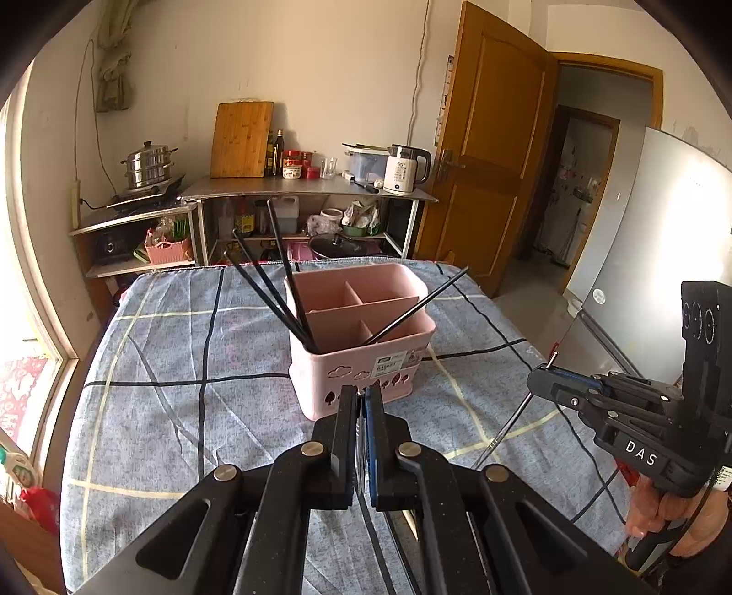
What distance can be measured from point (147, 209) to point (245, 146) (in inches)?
24.45

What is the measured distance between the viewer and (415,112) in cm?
134.4

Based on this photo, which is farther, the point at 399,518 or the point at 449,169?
the point at 449,169

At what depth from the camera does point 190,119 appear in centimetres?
101.1

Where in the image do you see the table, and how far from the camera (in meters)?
(159, 366), 0.318 meters

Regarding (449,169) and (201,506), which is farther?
(449,169)

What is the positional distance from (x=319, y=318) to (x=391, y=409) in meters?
0.149

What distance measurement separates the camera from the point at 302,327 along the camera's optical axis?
253 mm

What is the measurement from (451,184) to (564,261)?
2.991 metres

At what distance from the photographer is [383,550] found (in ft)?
0.656

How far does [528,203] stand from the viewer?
1555 millimetres

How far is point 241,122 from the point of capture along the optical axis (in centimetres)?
110.1

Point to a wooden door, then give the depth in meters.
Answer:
(490,151), 1.256 meters

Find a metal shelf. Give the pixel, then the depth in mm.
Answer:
[310, 188], 1152 mm

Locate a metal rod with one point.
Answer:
(503, 430)

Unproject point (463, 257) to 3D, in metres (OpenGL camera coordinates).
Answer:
(0.645, 0.403, -1.702)

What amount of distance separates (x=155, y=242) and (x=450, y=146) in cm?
151.5

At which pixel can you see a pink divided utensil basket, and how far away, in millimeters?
(366, 362), 282 millimeters

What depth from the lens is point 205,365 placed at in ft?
1.108

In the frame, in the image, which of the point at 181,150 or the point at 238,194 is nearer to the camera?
the point at 238,194

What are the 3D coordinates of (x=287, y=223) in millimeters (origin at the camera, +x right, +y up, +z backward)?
(-419, 538, -1454)

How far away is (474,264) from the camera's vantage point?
5.790 ft
